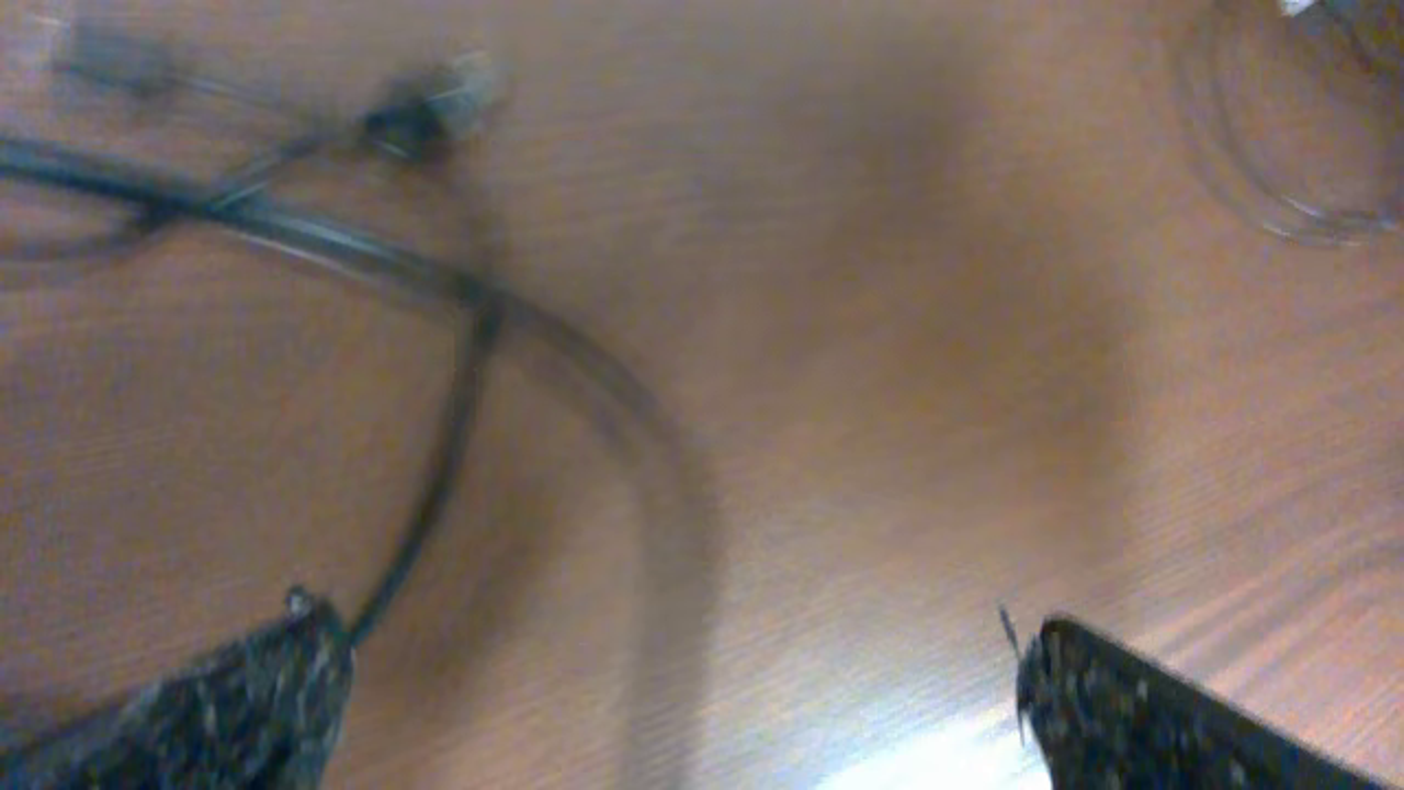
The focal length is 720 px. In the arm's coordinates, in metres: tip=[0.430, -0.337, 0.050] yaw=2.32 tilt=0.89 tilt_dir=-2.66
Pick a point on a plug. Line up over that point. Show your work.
Plug: pixel (428, 106)
Spot straight below the gripper: (606, 663)
Offset right in the image ≈ -0.055 m
Offset up in the image ≈ 0.135 m
Image right, in the arm's axes = (cos(yaw), sin(yaw)) = (cos(2.32), sin(2.32)) = (-0.681, 0.732)
Image up, in the arm's axes = (-sin(yaw), cos(yaw)) = (-0.732, -0.681)
Move = offset right × image right + offset up × image up = -0.055 × (-0.681, 0.732) + 0.135 × (-0.732, -0.681) = (-0.061, -0.132) m
Goal = tip + move = (0.430, -0.337) + (-0.061, -0.132) = (0.369, -0.469) m
Length of the move = √((-0.061)² + (-0.132)²) = 0.145 m
Lined up already (within 0.02 m)? 0.145 ≥ 0.02, so no
